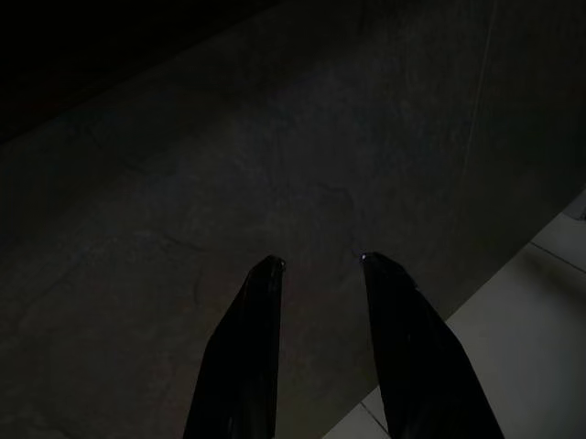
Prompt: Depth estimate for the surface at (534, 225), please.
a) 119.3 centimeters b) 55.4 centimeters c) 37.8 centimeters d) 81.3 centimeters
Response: d) 81.3 centimeters

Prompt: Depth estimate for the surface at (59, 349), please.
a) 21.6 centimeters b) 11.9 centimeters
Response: a) 21.6 centimeters

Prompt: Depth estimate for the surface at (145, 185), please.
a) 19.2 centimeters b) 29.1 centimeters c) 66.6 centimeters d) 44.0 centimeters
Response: a) 19.2 centimeters

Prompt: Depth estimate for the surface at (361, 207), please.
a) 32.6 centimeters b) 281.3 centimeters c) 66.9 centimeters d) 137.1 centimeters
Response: a) 32.6 centimeters

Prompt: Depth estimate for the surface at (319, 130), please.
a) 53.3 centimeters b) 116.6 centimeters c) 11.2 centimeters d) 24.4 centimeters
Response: d) 24.4 centimeters

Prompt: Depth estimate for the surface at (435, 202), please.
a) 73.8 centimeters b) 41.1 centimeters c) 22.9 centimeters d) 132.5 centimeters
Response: b) 41.1 centimeters

